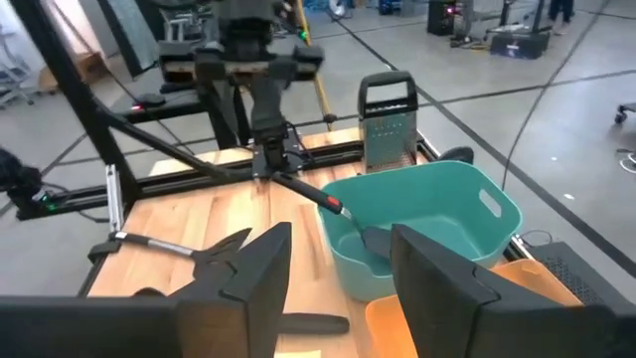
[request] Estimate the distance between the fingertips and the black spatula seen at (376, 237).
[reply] 43 centimeters
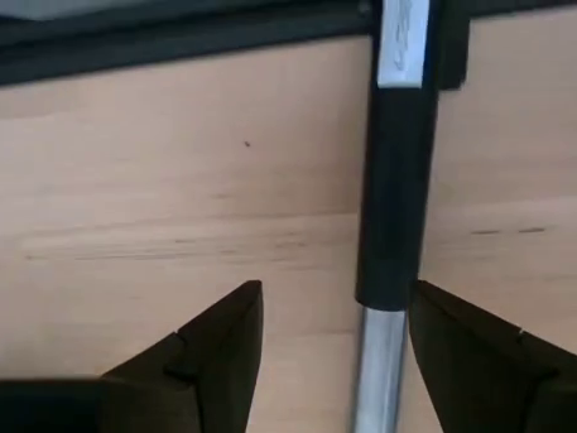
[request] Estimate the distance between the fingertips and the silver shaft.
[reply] 5 centimeters
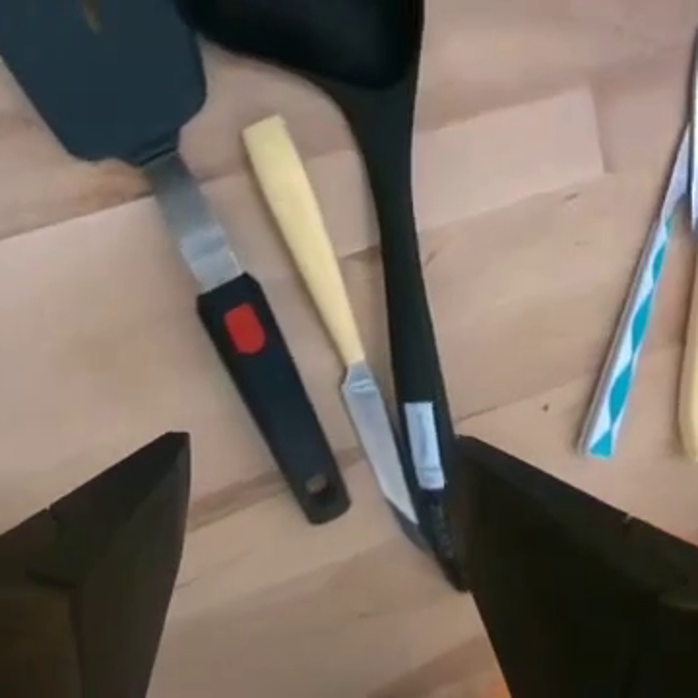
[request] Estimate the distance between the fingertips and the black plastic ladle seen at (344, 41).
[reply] 19 centimeters
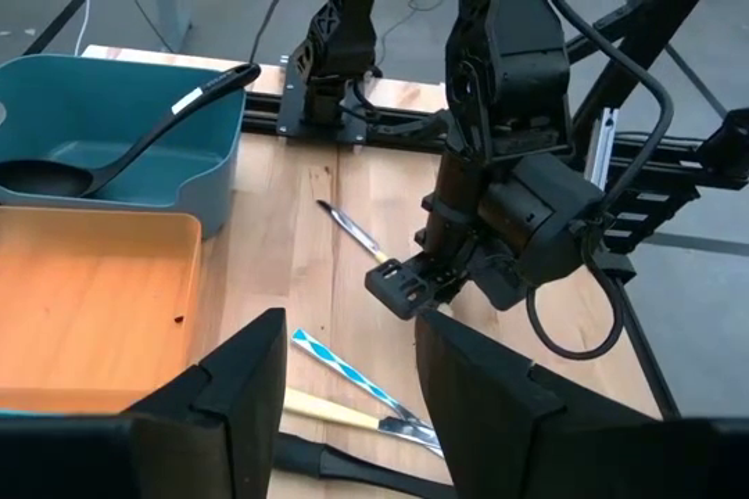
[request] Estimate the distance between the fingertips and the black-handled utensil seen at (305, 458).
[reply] 30 centimeters
